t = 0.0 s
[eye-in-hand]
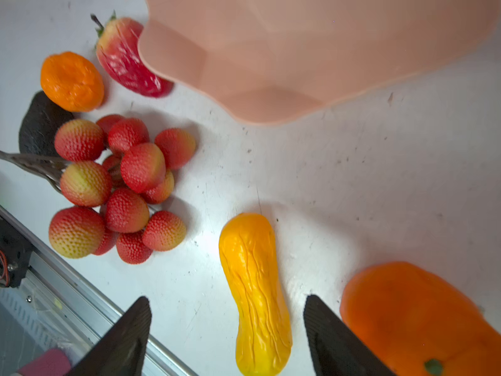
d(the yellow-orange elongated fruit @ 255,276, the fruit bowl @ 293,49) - 16.9 centimetres.
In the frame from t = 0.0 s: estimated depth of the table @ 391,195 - 17.5 centimetres.
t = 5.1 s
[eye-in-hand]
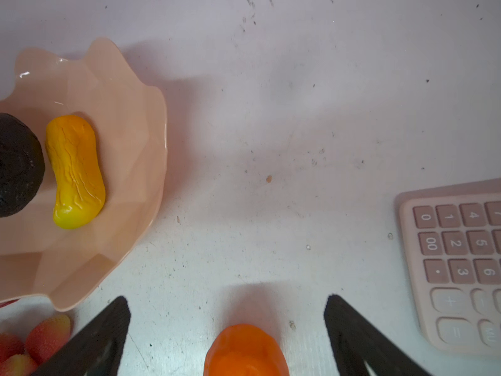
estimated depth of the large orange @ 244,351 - 15.9 centimetres.
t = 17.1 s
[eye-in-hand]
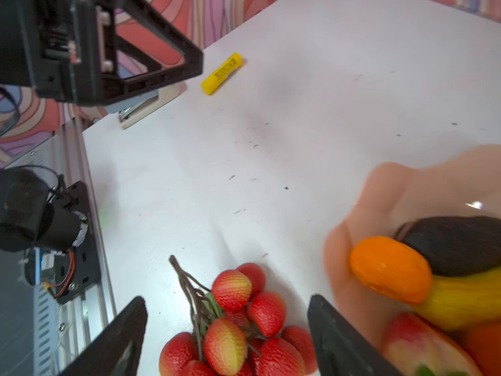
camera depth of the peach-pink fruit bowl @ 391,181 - 24.0 centimetres.
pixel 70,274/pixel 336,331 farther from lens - Pixel 70,274.
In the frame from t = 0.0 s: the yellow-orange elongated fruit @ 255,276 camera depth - 15.8 centimetres.
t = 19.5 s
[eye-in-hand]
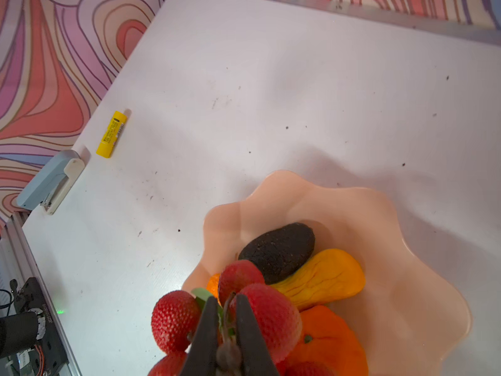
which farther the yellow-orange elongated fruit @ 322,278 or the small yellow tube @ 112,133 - The small yellow tube.
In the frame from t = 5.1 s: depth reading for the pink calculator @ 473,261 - 20.2 centimetres.
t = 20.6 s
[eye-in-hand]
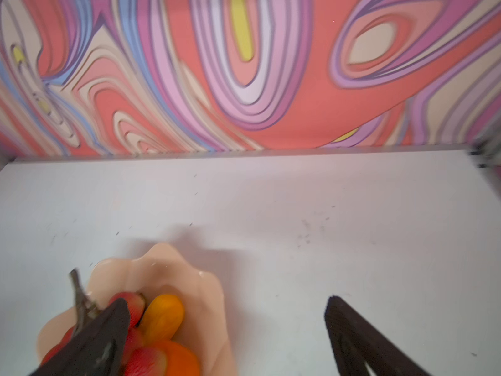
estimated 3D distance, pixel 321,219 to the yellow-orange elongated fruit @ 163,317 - 28.5 centimetres.
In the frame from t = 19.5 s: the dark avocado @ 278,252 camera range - 23.7 centimetres.
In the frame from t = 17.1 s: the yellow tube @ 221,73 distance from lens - 41.3 centimetres.
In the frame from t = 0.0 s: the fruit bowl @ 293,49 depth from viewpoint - 17.3 centimetres.
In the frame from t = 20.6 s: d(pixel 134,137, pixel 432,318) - 62.5 centimetres.
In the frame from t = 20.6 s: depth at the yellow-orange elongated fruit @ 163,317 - 26.5 centimetres.
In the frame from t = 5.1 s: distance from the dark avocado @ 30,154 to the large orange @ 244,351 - 26.3 centimetres.
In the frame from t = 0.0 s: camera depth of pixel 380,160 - 17.5 centimetres.
